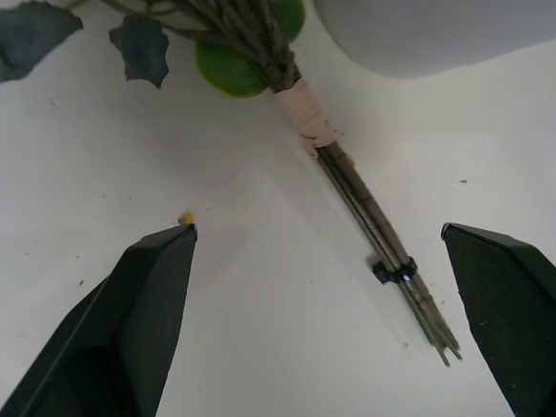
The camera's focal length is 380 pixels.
Q: please estimate depth for the bound stems at (359,202)
Use a full sentence.
A: Looking through the camera, the bound stems at (359,202) is about 6.2 inches away.
